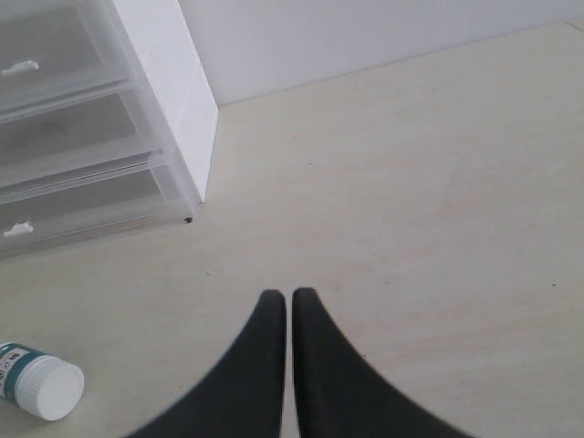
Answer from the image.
**Question:** The small white plastic pill bottle — how far ahead of the fingertips along the approach axis (cm)? A rough figure will do.
**Answer:** about 14 centimetres

**Question:** The small white plastic pill bottle — left of the gripper or not?
**Answer:** yes

**Question:** vertical gripper-frame offset to the small white plastic pill bottle (cm)? A rough figure will do.
**Answer:** down 14 centimetres

